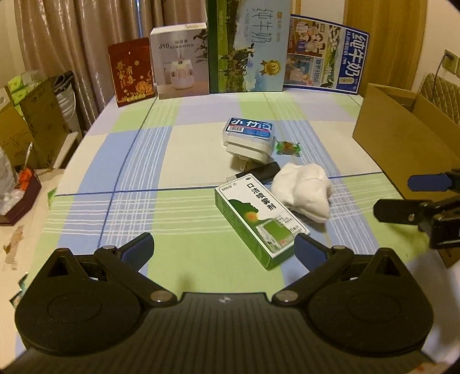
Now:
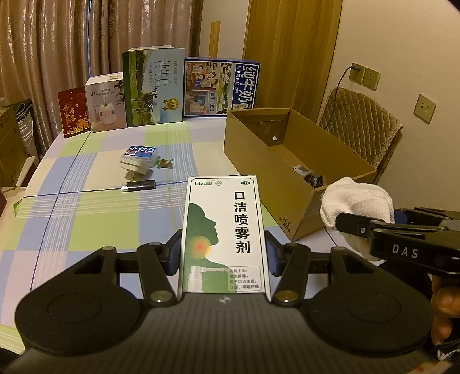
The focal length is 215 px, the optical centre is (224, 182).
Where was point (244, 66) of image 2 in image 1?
[354, 33]
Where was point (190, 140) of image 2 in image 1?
[304, 116]
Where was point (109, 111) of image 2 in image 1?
[185, 71]
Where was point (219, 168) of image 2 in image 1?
[357, 160]
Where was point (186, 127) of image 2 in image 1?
[290, 99]
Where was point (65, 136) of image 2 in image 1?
[119, 104]
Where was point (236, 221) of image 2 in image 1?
out of view
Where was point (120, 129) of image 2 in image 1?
[200, 95]
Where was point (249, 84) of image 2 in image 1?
[357, 55]
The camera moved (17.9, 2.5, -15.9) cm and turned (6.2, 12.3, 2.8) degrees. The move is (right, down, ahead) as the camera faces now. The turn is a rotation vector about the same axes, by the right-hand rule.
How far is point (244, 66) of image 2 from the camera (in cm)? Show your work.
In image 1: (354, 33)
Lens distortion: too large to triangulate
Depth ≈ 69.5 cm
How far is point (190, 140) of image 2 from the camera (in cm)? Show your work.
In image 1: (304, 116)
Lens distortion: too large to triangulate
Depth ≈ 64.5 cm
